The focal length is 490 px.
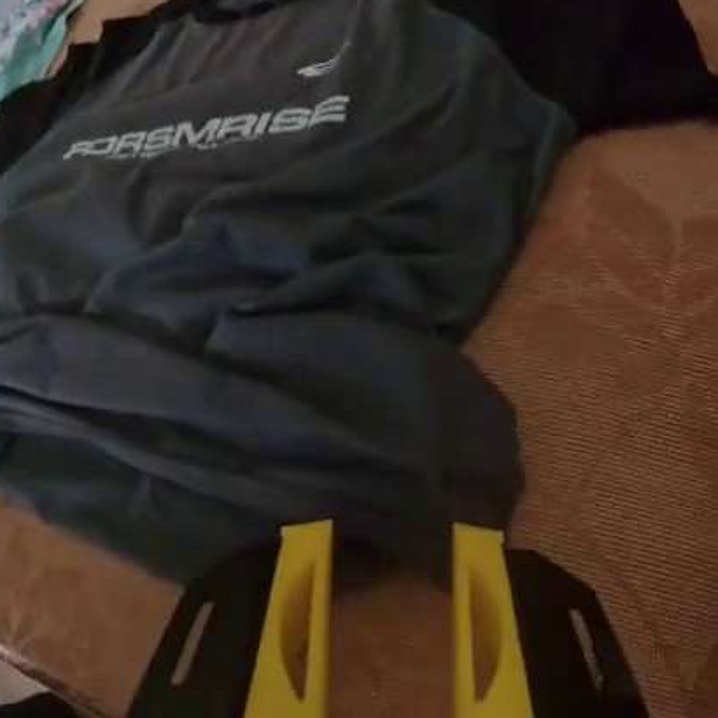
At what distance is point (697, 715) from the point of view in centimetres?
17.1

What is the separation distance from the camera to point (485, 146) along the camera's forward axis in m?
0.31

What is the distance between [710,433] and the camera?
22.4 centimetres

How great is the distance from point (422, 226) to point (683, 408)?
179mm

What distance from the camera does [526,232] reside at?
296 millimetres

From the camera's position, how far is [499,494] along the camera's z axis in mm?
239

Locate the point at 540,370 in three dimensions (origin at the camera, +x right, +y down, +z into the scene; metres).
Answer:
(0.099, 0.002, 0.265)

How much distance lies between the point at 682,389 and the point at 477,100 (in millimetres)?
223

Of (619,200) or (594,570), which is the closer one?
(594,570)

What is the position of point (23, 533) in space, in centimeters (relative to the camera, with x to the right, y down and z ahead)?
(-28.6, 12.3, 34.3)

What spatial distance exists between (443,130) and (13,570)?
463 millimetres

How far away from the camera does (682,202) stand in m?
0.27

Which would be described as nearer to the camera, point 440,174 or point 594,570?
point 594,570

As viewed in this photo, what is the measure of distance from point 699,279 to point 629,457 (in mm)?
117

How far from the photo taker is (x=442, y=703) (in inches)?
8.36

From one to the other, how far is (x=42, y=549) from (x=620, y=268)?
1.492ft

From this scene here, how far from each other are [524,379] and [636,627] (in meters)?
0.15

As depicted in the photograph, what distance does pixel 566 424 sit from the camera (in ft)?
0.82

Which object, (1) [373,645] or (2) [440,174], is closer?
(1) [373,645]

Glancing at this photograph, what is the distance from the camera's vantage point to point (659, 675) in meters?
0.19

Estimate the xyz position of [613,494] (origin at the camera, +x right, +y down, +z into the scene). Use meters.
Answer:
(0.133, 0.063, 0.230)
